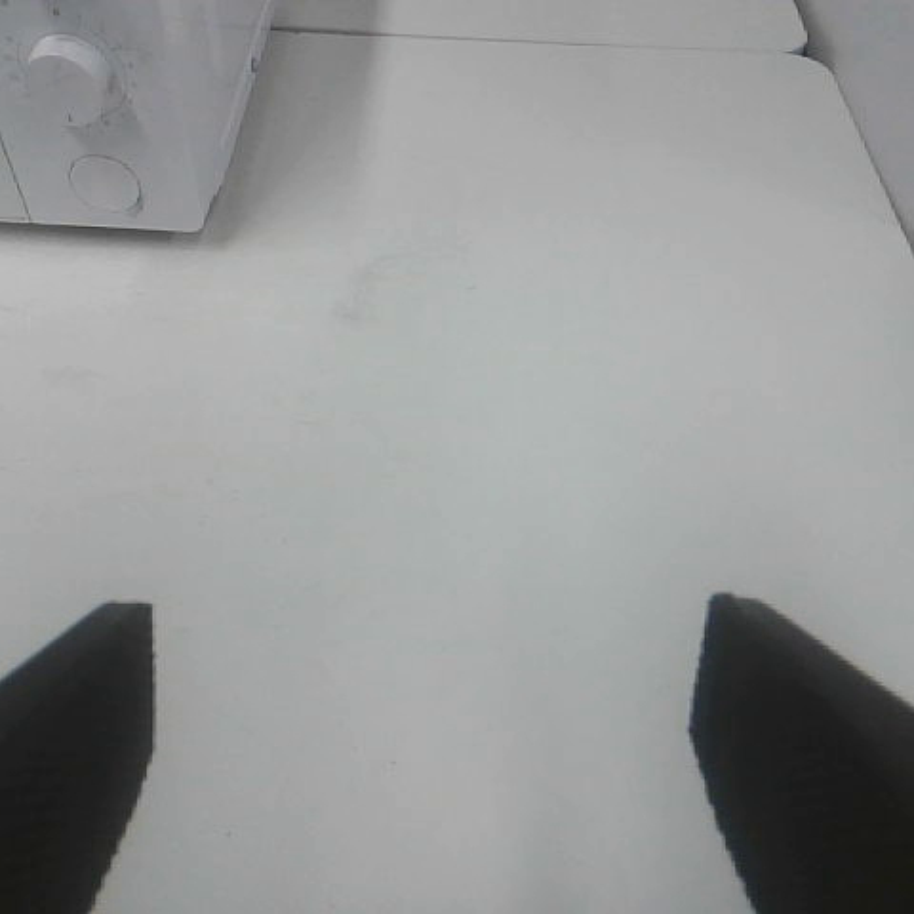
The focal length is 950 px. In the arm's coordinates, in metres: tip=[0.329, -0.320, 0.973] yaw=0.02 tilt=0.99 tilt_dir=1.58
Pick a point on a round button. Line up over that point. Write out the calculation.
Round button: pixel (103, 181)
Going straight down, the gripper lands: below the image
Offset right in the image ≈ -0.153 m
Offset up in the image ≈ 0.343 m
Image right, in the arm's axes = (cos(yaw), sin(yaw)) = (cos(0.02), sin(0.02)) = (1.000, 0.020)
Image up, in the arm's axes = (-sin(yaw), cos(yaw)) = (-0.020, 1.000)
Move = offset right × image right + offset up × image up = -0.153 × (1.000, 0.020) + 0.343 × (-0.020, 1.000) = (-0.160, 0.340) m
New position = tip + move = (0.329, -0.320) + (-0.160, 0.340) = (0.169, 0.020) m
Distance to move = √((-0.160)² + 0.340²) = 0.376 m
Lined up before moving (within 0.02 m)? 0.376 ≥ 0.02, so no
